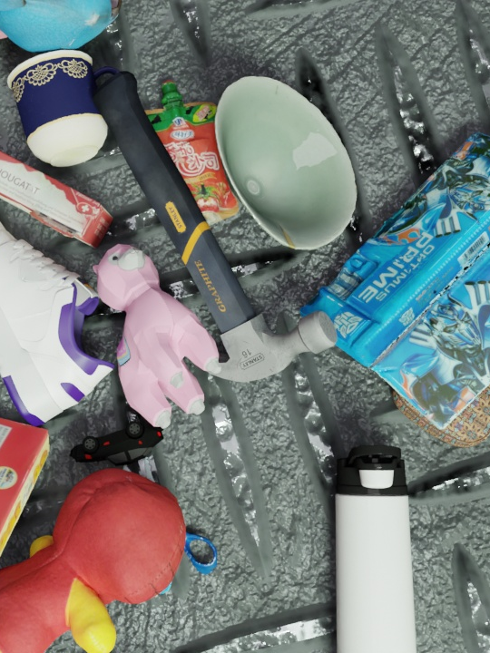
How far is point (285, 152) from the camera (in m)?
0.756
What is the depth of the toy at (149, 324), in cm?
76.8
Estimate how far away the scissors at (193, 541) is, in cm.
79.5
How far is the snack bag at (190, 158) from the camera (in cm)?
82.6
